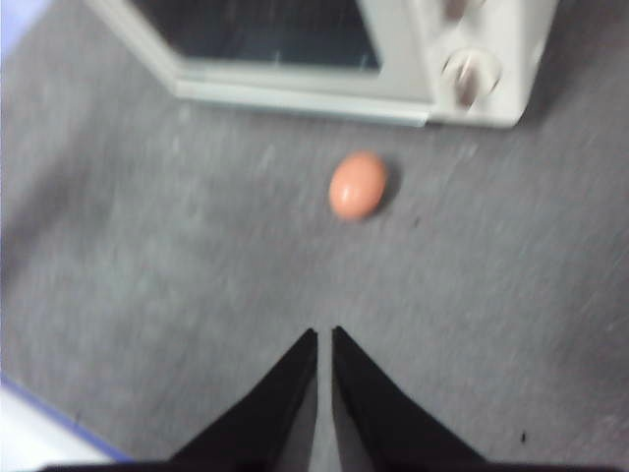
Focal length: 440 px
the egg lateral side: right
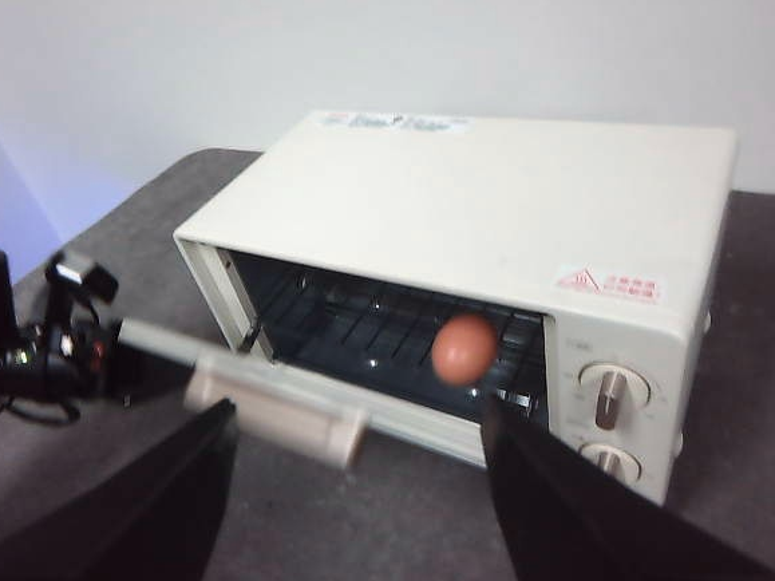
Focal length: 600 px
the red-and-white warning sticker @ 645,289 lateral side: right
